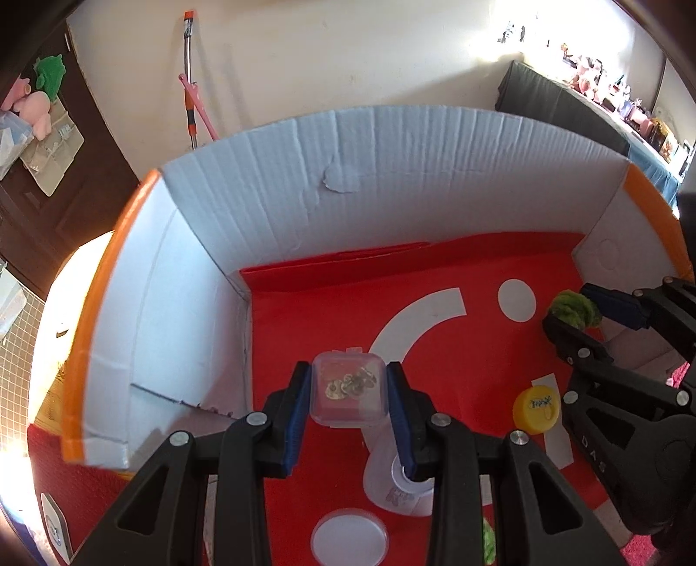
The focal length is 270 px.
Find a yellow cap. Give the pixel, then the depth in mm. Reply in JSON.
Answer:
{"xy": [536, 406], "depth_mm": 115}

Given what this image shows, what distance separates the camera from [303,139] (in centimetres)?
9.2

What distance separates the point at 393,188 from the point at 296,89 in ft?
3.42

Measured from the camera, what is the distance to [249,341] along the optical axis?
0.16 m

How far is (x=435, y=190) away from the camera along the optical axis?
0.12 metres

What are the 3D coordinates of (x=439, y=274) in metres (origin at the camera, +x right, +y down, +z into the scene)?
(0.060, -0.018, 0.168)

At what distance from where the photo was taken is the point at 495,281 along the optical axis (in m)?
0.16

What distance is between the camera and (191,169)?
0.09m

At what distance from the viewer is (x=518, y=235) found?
0.15 meters

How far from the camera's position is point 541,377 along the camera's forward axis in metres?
0.13

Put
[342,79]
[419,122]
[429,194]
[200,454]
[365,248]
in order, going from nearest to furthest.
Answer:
[200,454] → [419,122] → [429,194] → [365,248] → [342,79]

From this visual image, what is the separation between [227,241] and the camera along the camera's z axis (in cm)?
12.8

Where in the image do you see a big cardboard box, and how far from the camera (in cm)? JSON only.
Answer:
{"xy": [279, 183], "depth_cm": 10.8}

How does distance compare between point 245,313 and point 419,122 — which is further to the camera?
point 245,313

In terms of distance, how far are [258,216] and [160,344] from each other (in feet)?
0.24

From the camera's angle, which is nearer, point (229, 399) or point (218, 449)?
point (218, 449)

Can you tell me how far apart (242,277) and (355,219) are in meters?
0.07

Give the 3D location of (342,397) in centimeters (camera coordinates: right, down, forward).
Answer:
(-0.2, 3.8, 10.3)

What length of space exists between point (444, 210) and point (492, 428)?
0.13m

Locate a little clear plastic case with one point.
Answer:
(348, 392)
